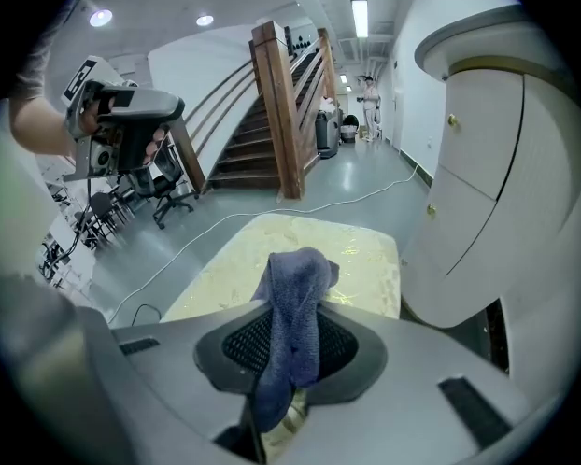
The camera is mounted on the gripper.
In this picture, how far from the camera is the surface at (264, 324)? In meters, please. 0.083 m
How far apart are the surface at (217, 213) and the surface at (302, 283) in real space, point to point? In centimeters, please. 135.2 cm
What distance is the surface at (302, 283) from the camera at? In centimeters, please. 9.4 cm
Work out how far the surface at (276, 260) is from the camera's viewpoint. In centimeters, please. 10.3 cm
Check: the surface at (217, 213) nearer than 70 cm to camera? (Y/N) N
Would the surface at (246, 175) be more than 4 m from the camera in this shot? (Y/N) N
